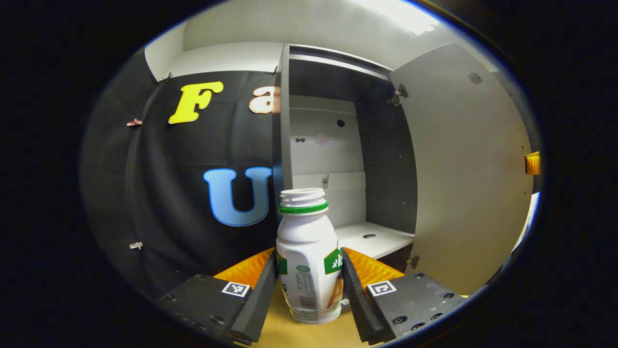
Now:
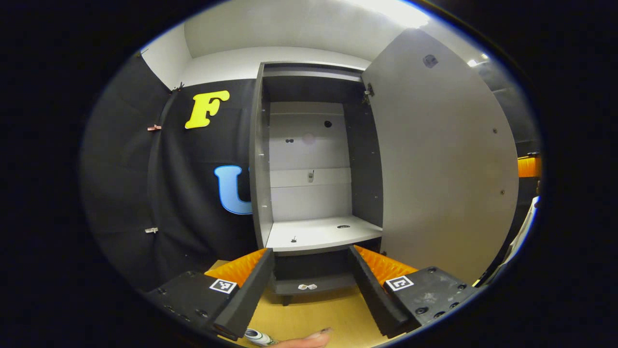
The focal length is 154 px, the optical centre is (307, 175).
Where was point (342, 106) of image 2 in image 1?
[353, 105]
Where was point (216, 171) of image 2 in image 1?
[206, 175]
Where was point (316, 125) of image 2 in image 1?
[328, 124]
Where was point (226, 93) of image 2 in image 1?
[219, 84]
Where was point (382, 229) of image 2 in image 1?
[414, 236]
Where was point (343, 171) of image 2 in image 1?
[358, 175]
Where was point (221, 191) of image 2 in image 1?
[213, 199]
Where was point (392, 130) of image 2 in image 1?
[430, 135]
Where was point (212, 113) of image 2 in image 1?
[202, 106]
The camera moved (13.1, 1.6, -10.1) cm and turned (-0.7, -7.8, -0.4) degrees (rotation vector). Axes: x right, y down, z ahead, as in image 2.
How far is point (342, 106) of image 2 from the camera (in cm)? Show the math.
In image 1: (353, 105)
Lens distortion: too large to triangulate
Depth by eye ~ 71.9 cm
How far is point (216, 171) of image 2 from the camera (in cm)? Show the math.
In image 1: (206, 175)
Lens distortion: too large to triangulate
Depth by eye ~ 76.2 cm
